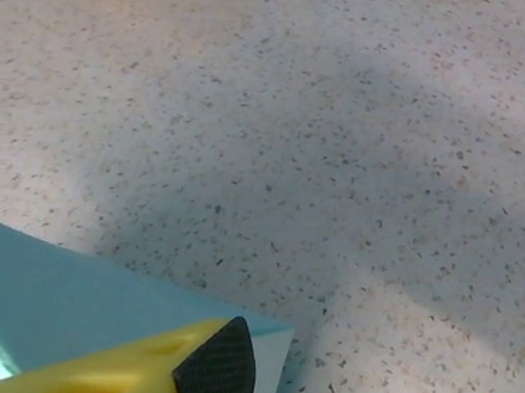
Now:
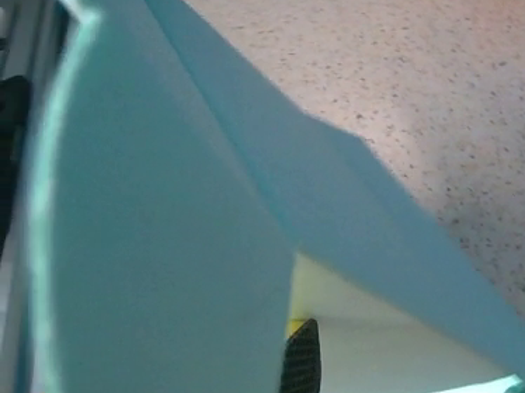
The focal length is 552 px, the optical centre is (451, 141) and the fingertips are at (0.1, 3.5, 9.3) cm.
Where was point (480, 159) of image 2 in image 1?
[130, 173]
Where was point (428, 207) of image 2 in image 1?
[82, 246]
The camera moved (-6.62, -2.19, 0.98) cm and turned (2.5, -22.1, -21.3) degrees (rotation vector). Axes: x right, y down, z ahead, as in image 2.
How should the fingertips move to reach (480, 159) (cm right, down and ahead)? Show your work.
Same point in image 1: (130, 173)
Lens distortion: small
Without the rotation = (130, 173) rotated by (-2.5, 22.1, 21.3) degrees = (373, 124)
Shift in x = 373 - 480 = -107 px
Pixels from centre = 373 - 451 = -78 px
Depth = (focal length * move right - pixels from centre * move ahead) / shift = (552 * (-6.62) - (-78) * 0.98) / (-107) = (-3654.24 - (-76.44)) / (-107) = -3577.8 / (-107) = 33.4 cm
Right of the camera = (x - centre x) * depth / focal length = (480 - 451) * 33.4 / 552 = 1.8 cm
Down from the camera = (y - centre y) * depth / focal length = (159 - 141) * 33.4 / 552 = 1.1 cm
Offset = (right, down, depth) - fingertips = (1.8, 1.1, 33.4) - (0.1, 3.5, 9.3) = (1.7, -2.4, 24.1) cm
If I closed now, would that point be between the fingertips? no
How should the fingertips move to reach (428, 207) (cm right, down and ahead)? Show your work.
Same point in image 1: (82, 246)
Lens distortion: small
Without the rotation = (82, 246) rotated by (-2.5, 22.1, 21.3) degrees = (318, 168)
Shift in x = 318 - 428 = -110 px
Pixels from centre = 318 - 451 = -133 px
Depth = (focal length * move right - pixels from centre * move ahead) / shift = (552 * (-6.62) - (-133) * 0.98) / (-110) = (-3654.24 - (-130.34)) / (-110) = -3523.9 / (-110) = 32.0 cm
Right of the camera = (x - centre x) * depth / focal length = (428 - 451) * 32.0 / 552 = -1.3 cm
Down from the camera = (y - centre y) * depth / focal length = (207 - 141) * 32.0 / 552 = 3.8 cm
Offset = (right, down, depth) - fingertips = (-1.3, 3.8, 32.0) - (0.1, 3.5, 9.3) = (-1.4, 0.3, 22.7) cm
If I closed now, would that point be between the fingertips? no
